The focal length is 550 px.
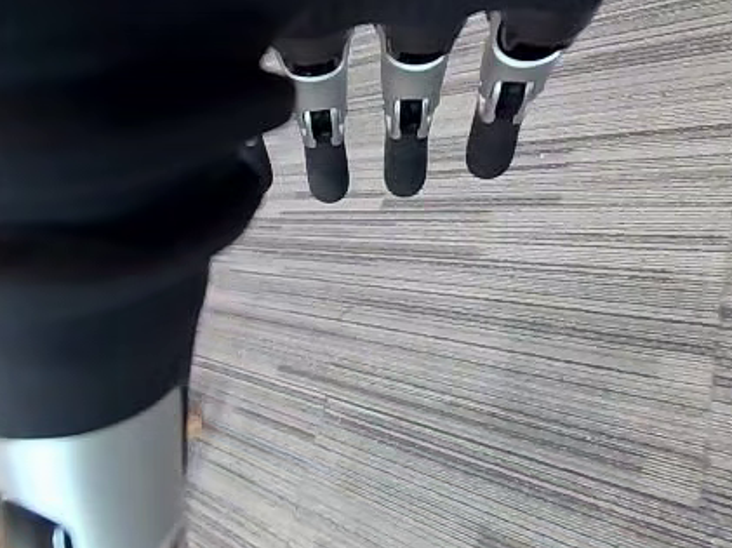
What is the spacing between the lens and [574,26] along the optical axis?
11.3cm

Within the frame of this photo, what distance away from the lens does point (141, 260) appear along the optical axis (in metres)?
0.06

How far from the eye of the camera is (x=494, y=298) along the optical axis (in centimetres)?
66.6

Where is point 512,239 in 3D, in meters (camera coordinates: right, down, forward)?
(0.174, -0.042, 0.679)

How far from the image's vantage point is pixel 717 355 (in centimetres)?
52.3

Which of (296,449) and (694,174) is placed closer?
(694,174)

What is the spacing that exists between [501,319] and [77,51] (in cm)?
63.5

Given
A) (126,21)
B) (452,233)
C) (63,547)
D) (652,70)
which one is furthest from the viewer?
(452,233)

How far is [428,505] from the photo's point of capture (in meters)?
0.62

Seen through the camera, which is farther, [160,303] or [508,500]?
[508,500]

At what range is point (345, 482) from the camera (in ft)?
2.26

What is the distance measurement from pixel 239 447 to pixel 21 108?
2.765 feet

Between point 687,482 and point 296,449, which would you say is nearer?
point 687,482

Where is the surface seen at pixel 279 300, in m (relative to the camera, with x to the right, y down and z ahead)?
(-0.145, 0.043, 0.899)

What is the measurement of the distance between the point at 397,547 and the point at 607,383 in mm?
288

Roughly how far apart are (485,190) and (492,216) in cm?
4.1

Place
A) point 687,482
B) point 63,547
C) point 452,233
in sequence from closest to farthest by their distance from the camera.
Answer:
1. point 63,547
2. point 687,482
3. point 452,233

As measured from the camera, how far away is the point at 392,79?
153 mm

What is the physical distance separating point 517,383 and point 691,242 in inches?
8.52

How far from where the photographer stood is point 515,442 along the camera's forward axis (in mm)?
595

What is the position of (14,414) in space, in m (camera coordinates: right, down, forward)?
(-0.043, 0.017, 0.064)

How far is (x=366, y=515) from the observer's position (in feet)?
2.15

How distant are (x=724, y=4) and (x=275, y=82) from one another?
715 mm
